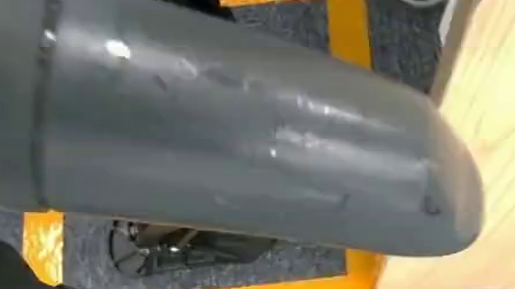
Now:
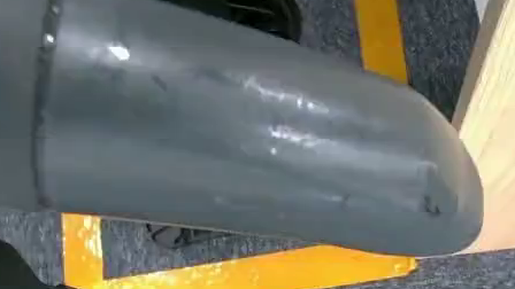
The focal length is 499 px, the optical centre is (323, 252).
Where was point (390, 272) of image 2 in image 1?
out of view
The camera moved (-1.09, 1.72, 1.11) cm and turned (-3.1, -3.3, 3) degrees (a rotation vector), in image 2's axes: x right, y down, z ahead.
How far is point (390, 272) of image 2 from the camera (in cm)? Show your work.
Match in image 1: out of view, so can't triangulate
Depth by eye ~ 71.3 cm
